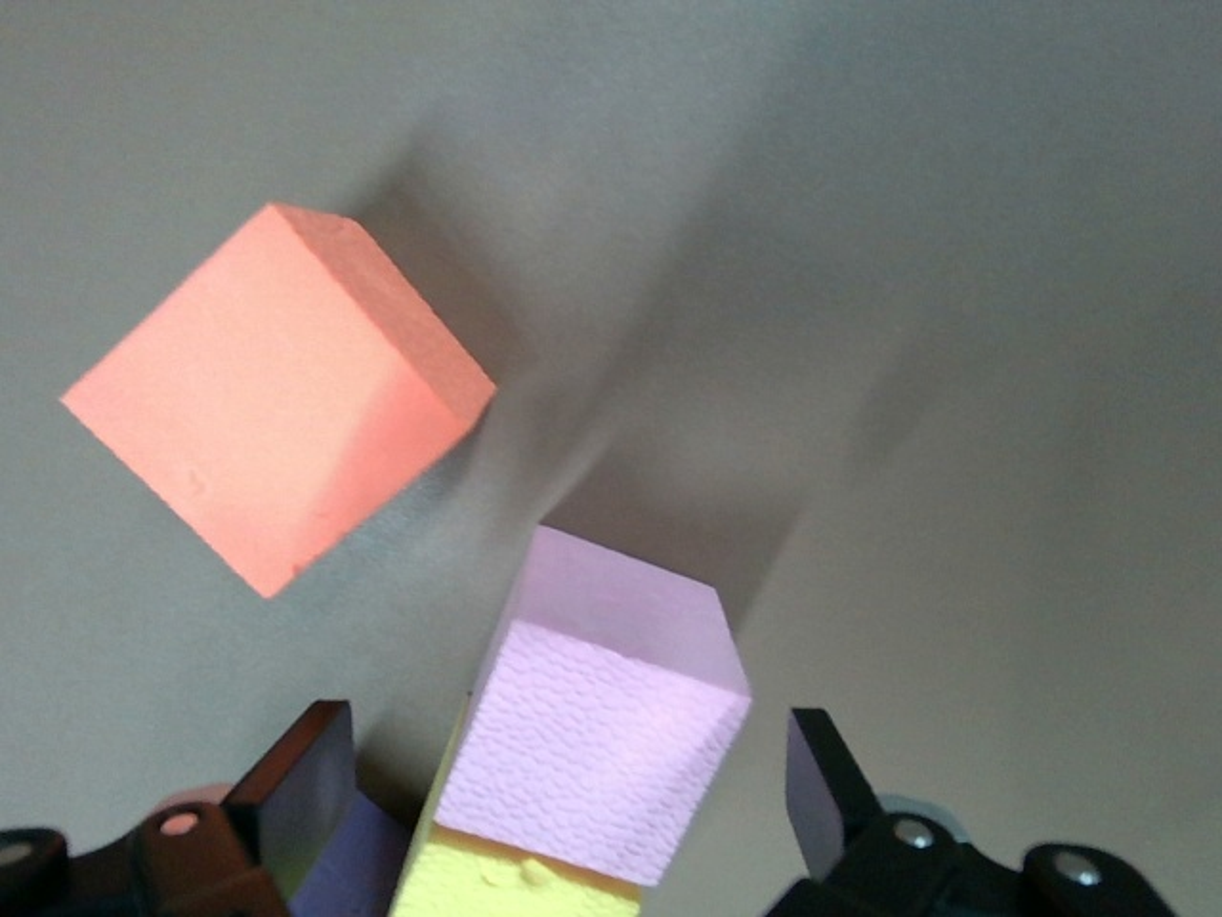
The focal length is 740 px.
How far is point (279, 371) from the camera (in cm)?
15.2
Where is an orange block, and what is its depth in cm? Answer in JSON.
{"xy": [294, 383], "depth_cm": 15.2}
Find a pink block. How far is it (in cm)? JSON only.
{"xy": [613, 696], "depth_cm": 17.0}
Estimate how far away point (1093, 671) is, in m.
0.244
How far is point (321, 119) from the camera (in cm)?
19.2
